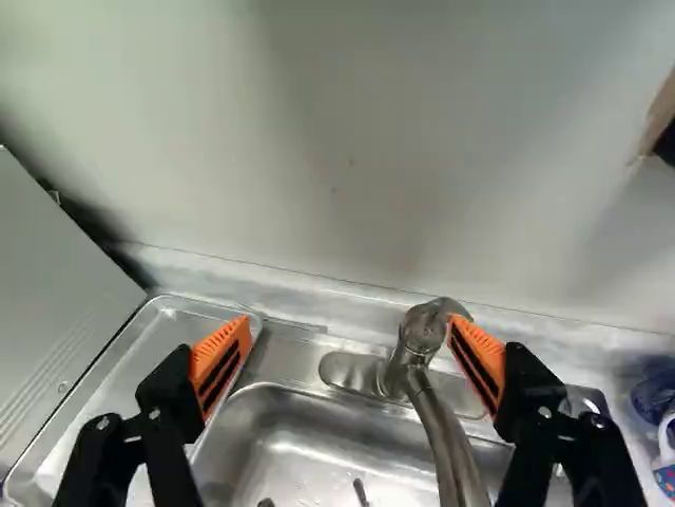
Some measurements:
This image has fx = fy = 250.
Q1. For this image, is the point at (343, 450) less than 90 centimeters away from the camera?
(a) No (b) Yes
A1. (b) Yes

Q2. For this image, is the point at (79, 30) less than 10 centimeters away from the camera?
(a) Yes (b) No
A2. (b) No

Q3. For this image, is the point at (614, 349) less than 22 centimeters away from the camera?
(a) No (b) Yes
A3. (a) No

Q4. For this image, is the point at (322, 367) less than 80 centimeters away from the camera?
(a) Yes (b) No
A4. (a) Yes

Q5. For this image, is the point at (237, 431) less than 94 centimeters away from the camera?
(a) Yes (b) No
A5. (a) Yes

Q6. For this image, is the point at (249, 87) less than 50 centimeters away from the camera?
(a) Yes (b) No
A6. (a) Yes

